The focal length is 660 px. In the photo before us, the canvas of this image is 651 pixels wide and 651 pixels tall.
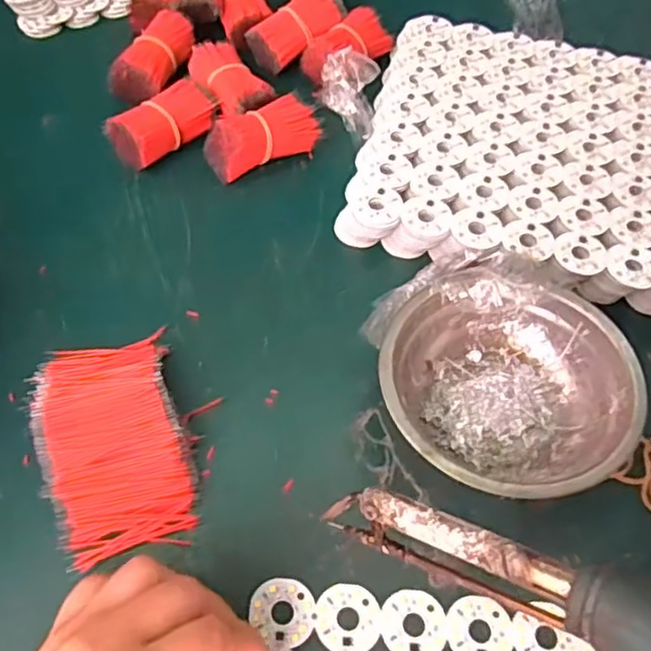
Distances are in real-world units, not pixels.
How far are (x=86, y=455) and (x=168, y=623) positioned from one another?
10.3 centimetres

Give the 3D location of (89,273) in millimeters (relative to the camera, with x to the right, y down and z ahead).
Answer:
(-147, -33, 406)

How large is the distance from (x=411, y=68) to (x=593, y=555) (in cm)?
34.4

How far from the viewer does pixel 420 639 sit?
303 millimetres

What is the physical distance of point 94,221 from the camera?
1.410 ft

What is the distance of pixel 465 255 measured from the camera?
15.59 inches

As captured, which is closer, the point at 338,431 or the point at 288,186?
the point at 338,431

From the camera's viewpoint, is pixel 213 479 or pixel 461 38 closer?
pixel 213 479

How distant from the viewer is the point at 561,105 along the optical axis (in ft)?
1.538

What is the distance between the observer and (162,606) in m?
0.261

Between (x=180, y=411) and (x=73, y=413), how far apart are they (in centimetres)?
5.6

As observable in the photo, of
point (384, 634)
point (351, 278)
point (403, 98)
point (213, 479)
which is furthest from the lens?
point (403, 98)

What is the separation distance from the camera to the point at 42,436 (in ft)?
1.076

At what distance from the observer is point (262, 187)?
1.487 ft

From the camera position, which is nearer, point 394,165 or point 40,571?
point 40,571

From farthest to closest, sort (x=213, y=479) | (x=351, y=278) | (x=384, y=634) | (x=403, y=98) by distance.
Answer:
(x=403, y=98) → (x=351, y=278) → (x=213, y=479) → (x=384, y=634)

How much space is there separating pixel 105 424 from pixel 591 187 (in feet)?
1.074

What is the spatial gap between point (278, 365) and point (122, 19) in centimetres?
34.3

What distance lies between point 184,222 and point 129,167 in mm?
60

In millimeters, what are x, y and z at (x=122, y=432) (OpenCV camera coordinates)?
(-104, 55, 330)

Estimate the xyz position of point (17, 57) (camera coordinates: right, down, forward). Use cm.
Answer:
(-23.9, -20.7, 50.8)

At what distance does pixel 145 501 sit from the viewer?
1.058 ft

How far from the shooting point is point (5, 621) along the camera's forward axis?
0.297m
